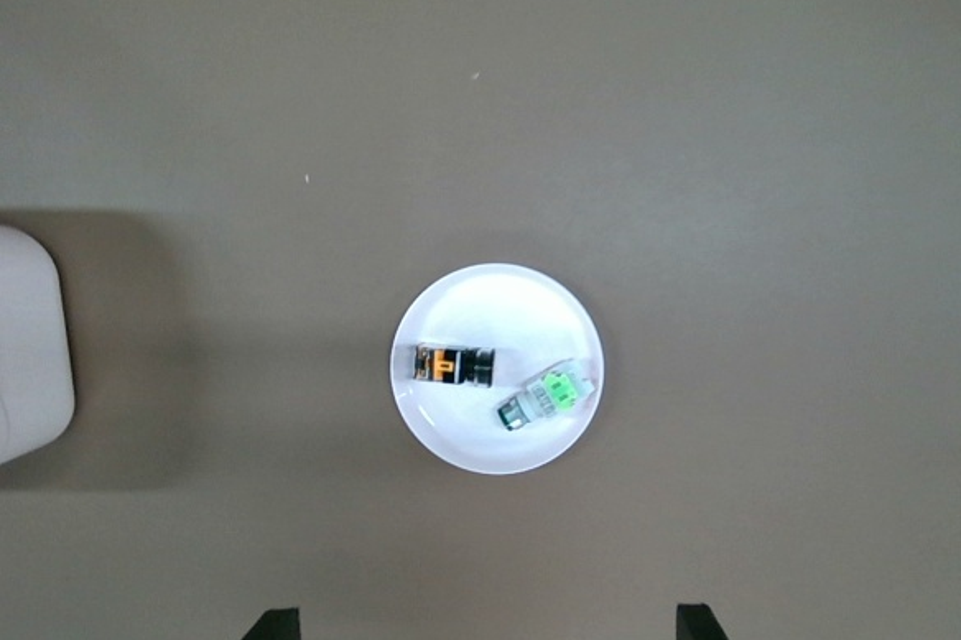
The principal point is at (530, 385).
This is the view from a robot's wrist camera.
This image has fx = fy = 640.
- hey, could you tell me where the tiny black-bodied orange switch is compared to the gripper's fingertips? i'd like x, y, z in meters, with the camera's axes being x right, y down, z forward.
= [-0.054, -0.078, 0.371]
